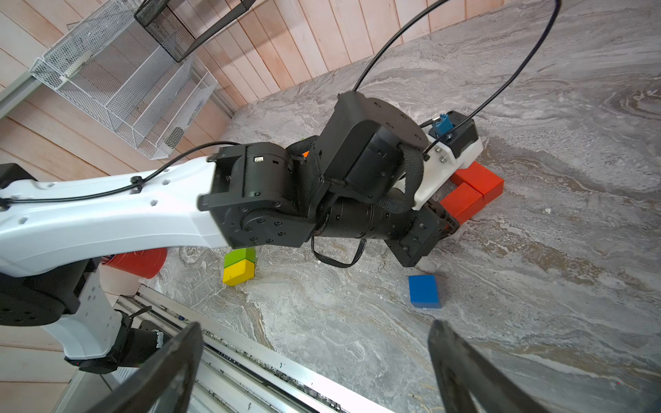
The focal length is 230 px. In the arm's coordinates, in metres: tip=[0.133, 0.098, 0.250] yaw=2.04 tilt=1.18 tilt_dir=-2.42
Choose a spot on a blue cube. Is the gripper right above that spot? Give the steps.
Blue cube: pixel (423, 288)
Going straight down, the gripper lands at: (428, 371)
Gap right in the image ≈ 0.019 m (measured parallel to the ground, though from here the point appears left of the landing spot)
Gap up in the image ≈ 0.075 m
Image right, in the arm's axes = (cos(yaw), sin(yaw)) = (cos(2.04), sin(2.04)) = (-0.452, 0.892)
Image up, in the arm's axes = (-sin(yaw), cos(yaw)) = (-0.892, -0.452)
Move = gap right · image right + gap up · image up = 0.019 · (-0.452, 0.892) + 0.075 · (-0.892, -0.452) = (-0.075, -0.017) m
Target = tip + move = (0.133, 0.098) + (-0.075, -0.017) = (0.058, 0.081) m
Length of the move = √((-0.075)² + (-0.017)²) = 0.077 m
Lined up (within 0.02 m)? 0.077 ≥ 0.02, so no
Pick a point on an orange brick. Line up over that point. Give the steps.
Orange brick: pixel (464, 202)
Going straight down, the gripper lands at: (428, 371)
Gap right in the image ≈ 0.095 m
Gap up in the image ≈ 0.168 m
Image right, in the arm's axes = (cos(yaw), sin(yaw)) = (cos(2.04), sin(2.04)) = (-0.452, 0.892)
Image up, in the arm's axes = (-sin(yaw), cos(yaw)) = (-0.892, -0.452)
Move = gap right · image right + gap up · image up = 0.095 · (-0.452, 0.892) + 0.168 · (-0.892, -0.452) = (-0.193, 0.009) m
Target = tip + move = (0.133, 0.098) + (-0.193, 0.009) = (-0.060, 0.107) m
Length of the move = √((-0.193)² + 0.009²) = 0.193 m
Lined up already (within 0.02 m)? 0.193 ≥ 0.02, so no
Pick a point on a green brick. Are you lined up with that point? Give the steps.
Green brick: pixel (249, 255)
Going straight down, the gripper lands at: (428, 371)
Gap right in the image ≈ -0.291 m
Gap up in the image ≈ 0.185 m
Image right, in the arm's axes = (cos(yaw), sin(yaw)) = (cos(2.04), sin(2.04)) = (-0.452, 0.892)
Image up, in the arm's axes = (-sin(yaw), cos(yaw)) = (-0.892, -0.452)
Move = gap right · image right + gap up · image up = -0.291 · (-0.452, 0.892) + 0.185 · (-0.892, -0.452) = (-0.033, -0.343) m
Target = tip + move = (0.133, 0.098) + (-0.033, -0.343) = (0.100, -0.245) m
Length of the move = √((-0.033)² + (-0.343)²) = 0.345 m
Lined up (within 0.02 m)? 0.345 ≥ 0.02, so no
